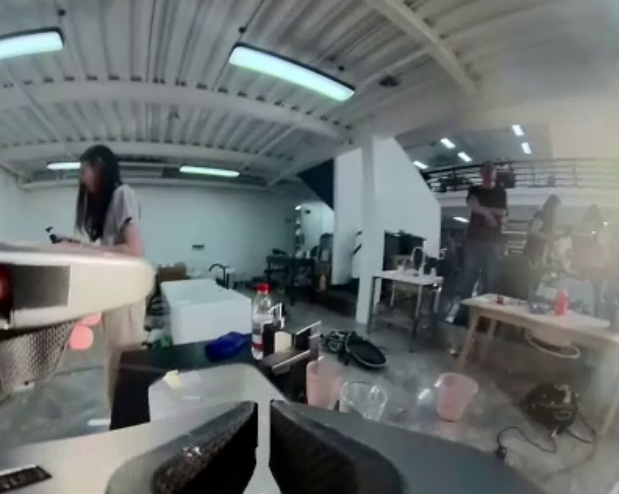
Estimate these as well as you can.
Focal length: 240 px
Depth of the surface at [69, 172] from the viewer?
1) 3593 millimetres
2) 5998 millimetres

1

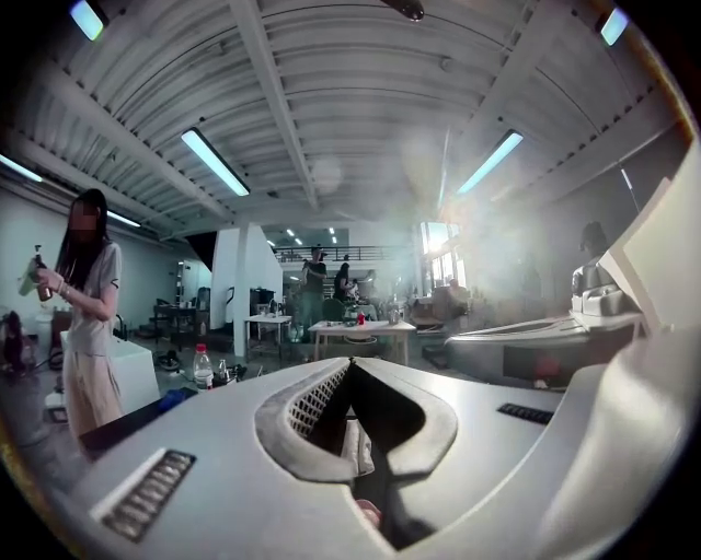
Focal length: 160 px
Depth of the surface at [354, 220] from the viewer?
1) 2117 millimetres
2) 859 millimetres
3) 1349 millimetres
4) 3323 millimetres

4

